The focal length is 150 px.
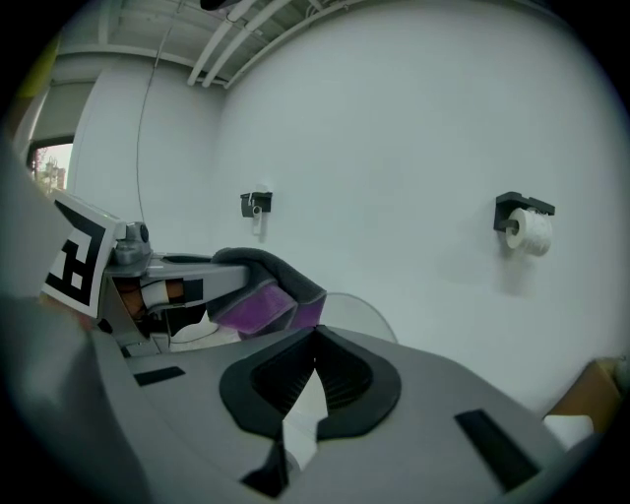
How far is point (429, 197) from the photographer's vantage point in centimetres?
37.0

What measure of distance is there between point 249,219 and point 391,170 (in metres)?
0.840

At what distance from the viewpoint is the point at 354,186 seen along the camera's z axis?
50.2cm

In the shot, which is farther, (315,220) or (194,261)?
(315,220)

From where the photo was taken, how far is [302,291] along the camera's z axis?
166 mm

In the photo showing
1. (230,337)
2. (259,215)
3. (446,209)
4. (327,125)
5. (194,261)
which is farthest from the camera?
(230,337)

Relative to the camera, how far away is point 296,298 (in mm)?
166

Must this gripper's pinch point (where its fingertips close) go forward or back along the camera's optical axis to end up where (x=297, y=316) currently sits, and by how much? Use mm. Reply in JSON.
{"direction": "forward", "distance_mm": 64}

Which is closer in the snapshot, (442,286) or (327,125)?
(442,286)

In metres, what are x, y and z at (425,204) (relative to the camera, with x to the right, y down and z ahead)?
(0.330, -0.150, 0.380)

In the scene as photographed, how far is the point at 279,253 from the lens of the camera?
30.92 inches

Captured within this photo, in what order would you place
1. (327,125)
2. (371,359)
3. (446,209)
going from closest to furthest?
(371,359), (446,209), (327,125)

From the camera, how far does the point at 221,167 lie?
1.117m

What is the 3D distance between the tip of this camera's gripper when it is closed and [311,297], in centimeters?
6.0

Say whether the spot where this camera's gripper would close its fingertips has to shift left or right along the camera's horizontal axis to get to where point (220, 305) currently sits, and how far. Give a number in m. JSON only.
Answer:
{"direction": "left", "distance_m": 0.099}

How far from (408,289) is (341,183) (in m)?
0.449

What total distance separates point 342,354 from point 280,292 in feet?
0.341

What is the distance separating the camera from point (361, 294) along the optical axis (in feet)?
1.786

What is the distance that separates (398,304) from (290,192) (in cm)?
65.9

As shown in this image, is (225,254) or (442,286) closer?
(225,254)

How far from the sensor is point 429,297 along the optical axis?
0.404m

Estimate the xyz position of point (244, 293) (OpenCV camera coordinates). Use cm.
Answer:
(-7.9, 4.4, 15.2)

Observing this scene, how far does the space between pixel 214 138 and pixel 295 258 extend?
5.672 feet

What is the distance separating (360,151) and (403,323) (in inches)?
25.16

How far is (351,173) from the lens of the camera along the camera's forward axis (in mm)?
500

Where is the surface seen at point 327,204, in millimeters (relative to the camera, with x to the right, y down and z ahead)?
(43, -198, 577)

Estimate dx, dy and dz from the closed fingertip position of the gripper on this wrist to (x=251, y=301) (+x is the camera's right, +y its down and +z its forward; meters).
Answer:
(-0.065, 0.000, 0.048)
